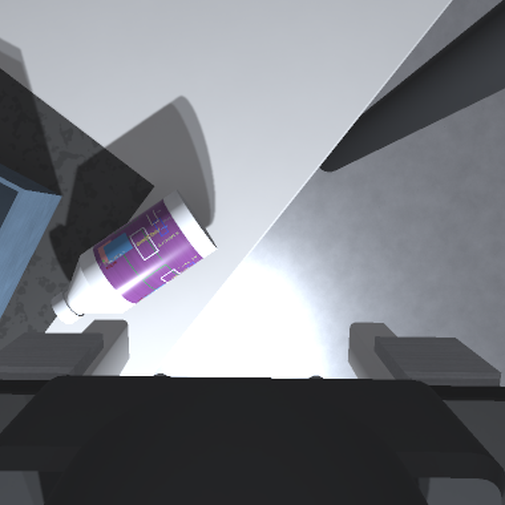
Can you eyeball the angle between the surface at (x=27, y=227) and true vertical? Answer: 0 degrees
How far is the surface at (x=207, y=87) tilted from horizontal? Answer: 0 degrees
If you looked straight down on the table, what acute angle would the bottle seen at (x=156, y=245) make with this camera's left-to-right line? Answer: 34 degrees
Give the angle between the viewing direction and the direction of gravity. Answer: 5 degrees
